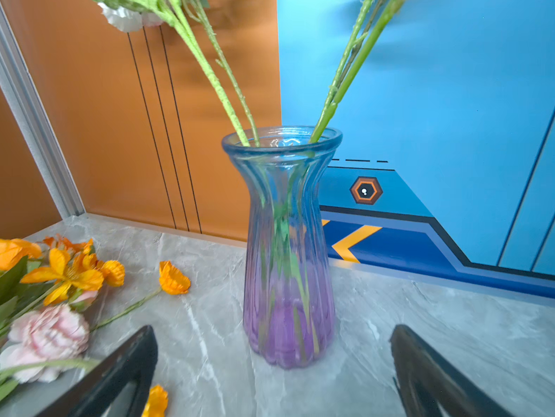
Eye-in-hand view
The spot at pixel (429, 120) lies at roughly 31.0 centimetres from the camera.
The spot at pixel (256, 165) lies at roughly 17.2 centimetres from the camera.
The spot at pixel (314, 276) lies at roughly 22.8 centimetres from the camera.
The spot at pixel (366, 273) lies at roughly 37.6 centimetres from the camera.
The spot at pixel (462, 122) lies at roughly 29.9 centimetres from the camera.
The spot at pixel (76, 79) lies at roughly 47.7 centimetres from the camera.
